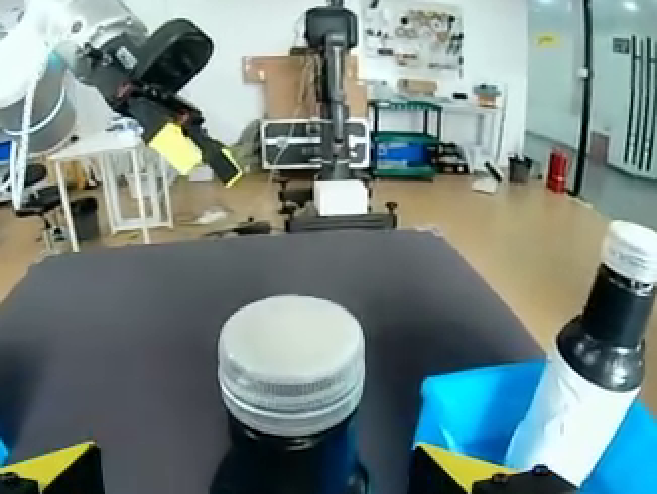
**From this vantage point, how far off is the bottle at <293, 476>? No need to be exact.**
approx. 0.1 m

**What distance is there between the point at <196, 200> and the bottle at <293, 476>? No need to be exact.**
approx. 3.4 m

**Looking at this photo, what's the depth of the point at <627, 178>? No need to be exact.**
approx. 3.1 m

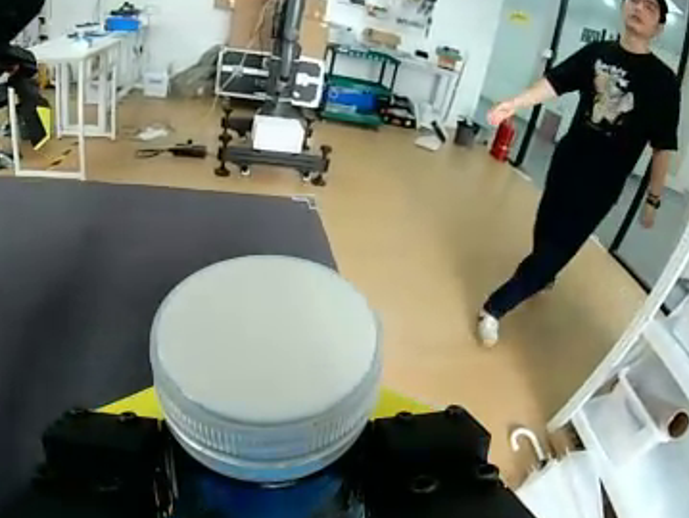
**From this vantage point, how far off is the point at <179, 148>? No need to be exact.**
approx. 2.4 m

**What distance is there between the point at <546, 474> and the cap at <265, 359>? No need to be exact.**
approx. 1.3 m

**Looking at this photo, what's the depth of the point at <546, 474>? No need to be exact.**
approx. 1.0 m

